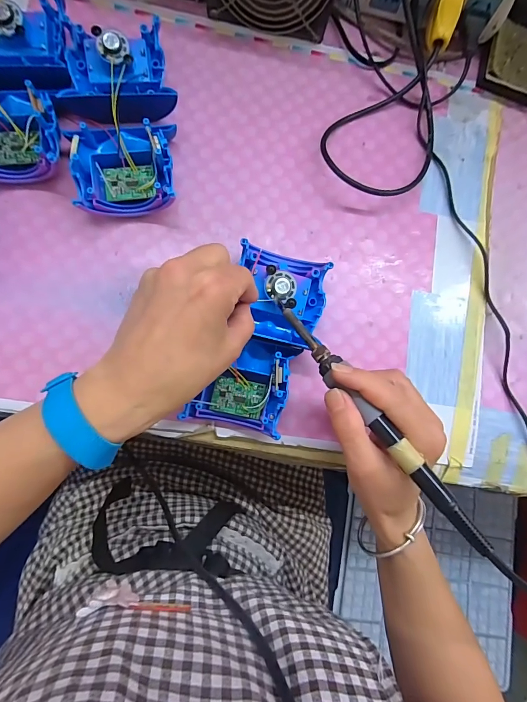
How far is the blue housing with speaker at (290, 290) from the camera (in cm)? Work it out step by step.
Opposite edges: (240, 241), (333, 267)
Real span ≈ 8.3 cm
Span in the image = √((333 − 240)² + (267 − 241)²) = 97 px
Focal length ≈ 350 px
Depth = focal length × real span ÷ span in the image = 350 × 8.3 ÷ 97 = 29.9 cm
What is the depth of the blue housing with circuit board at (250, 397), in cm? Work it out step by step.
Opposite edges: (181, 411), (280, 437)
Real span ≈ 8.8 cm
Span in the image = √((280 − 181)² + (437 − 411)²) = 102 px
Depth = focal length × real span ÷ span in the image = 350 × 8.8 ÷ 102 = 30.2 cm
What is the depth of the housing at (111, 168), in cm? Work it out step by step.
Opposite edges: (69, 168), (172, 168)
Real span ≈ 9.2 cm
Span in the image = 172 − 69 = 103 px
Depth = focal length × real span ÷ span in the image = 350 × 9.2 ÷ 103 = 31.3 cm
